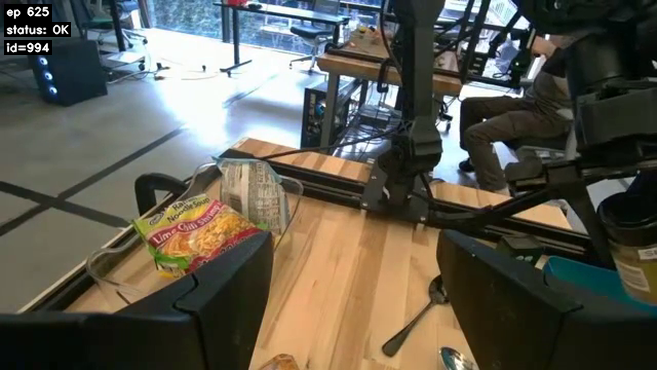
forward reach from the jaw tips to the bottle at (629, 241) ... 14.4 cm
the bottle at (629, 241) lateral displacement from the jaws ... Right by 23.5 cm
